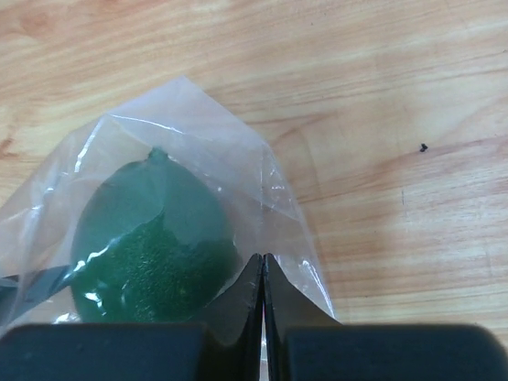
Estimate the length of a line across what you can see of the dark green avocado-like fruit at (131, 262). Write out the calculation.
Physical size ≈ 6.8 cm
Edge pixels: (77, 309), (212, 194)
Size in the image = sqrt((212 - 77)^2 + (309 - 194)^2) = 177 px
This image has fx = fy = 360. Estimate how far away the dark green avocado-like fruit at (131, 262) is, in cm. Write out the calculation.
Distance = focal length * physical size / size in the image = 360 * 6.8 / 177 = 13.8 cm
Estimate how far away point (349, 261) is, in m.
0.157
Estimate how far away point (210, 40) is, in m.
0.156
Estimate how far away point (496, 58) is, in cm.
12.7
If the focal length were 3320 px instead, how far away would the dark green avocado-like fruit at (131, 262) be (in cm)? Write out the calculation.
Distance = focal length * physical size / size in the image = 3320 * 6.8 / 177 = 127.5 cm
